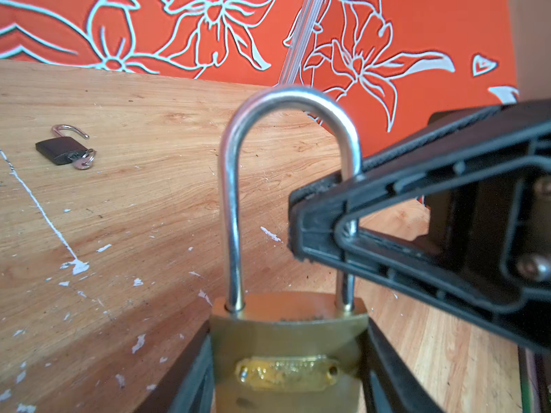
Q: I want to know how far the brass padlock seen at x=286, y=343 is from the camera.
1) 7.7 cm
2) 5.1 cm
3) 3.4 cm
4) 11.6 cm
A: 1)
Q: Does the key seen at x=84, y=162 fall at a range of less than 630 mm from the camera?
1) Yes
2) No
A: 1)
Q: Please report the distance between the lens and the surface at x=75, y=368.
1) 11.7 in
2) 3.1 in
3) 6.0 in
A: 3)
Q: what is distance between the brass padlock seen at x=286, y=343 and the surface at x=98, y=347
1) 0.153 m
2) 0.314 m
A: 1)
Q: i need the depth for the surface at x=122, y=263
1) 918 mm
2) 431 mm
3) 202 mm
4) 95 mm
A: 3)
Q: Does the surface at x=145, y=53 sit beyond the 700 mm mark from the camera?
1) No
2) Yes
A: 1)
